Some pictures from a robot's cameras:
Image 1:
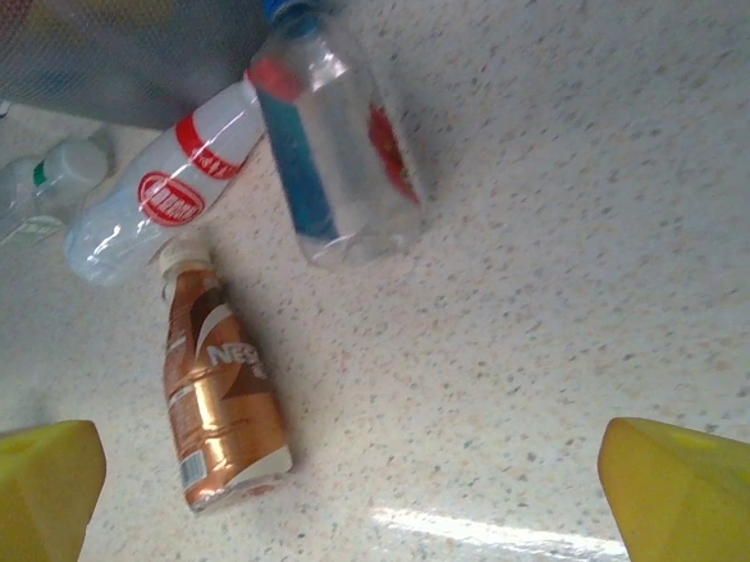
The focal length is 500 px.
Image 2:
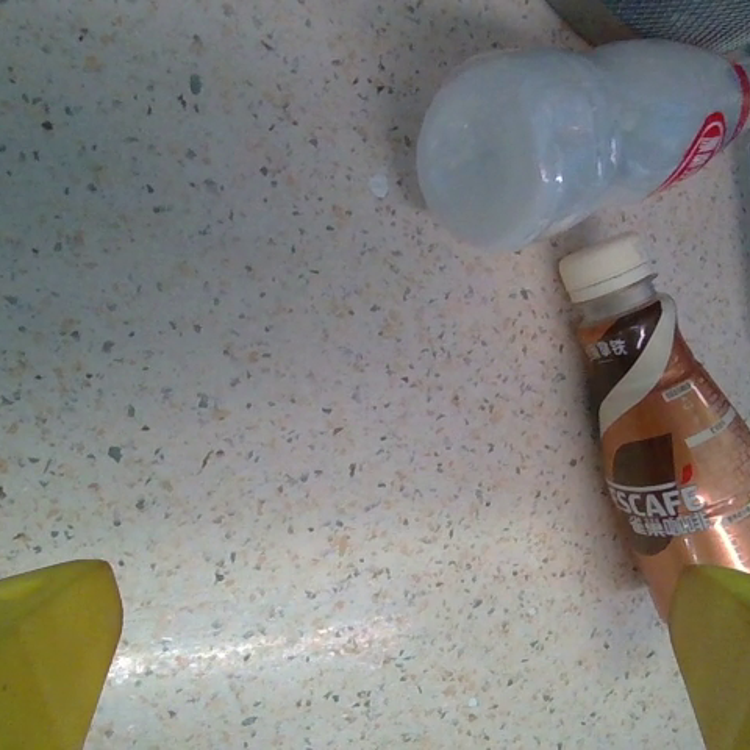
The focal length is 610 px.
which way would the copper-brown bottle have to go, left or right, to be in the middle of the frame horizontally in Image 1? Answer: right
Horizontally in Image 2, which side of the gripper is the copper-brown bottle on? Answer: right
